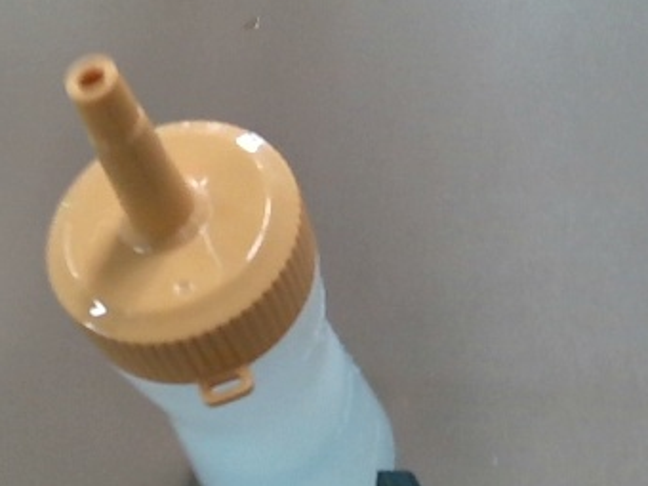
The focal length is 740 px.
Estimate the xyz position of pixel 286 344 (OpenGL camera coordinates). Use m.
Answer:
(-0.008, -0.021, -0.152)

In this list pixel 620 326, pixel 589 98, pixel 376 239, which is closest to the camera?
pixel 620 326

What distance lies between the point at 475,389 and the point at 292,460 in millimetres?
104

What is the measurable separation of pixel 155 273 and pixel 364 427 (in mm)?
122

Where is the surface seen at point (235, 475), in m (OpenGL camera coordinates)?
(-0.024, -0.063, -0.202)

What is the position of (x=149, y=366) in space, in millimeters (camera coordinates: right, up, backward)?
(-33, -24, -139)

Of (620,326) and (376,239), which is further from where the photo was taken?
(376,239)

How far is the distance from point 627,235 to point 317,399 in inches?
6.89

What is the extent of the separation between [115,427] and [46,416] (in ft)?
0.104

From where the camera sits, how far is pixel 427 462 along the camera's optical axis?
270 mm

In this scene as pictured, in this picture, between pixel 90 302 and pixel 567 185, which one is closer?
pixel 90 302

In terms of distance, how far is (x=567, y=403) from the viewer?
275 mm

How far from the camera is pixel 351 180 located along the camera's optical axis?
0.340 meters

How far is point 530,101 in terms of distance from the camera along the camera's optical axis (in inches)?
13.76

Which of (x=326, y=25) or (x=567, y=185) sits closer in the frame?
(x=567, y=185)

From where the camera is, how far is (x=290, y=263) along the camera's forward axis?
13.8 centimetres

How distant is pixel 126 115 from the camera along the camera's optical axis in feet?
0.376

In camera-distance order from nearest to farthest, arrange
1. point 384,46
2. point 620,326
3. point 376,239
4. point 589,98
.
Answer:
point 620,326 → point 376,239 → point 589,98 → point 384,46

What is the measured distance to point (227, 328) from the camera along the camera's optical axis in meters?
0.133

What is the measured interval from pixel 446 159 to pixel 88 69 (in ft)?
0.804

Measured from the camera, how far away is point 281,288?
5.42 inches

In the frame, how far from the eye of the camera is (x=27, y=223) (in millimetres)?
352

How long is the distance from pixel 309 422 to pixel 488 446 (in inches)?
4.13
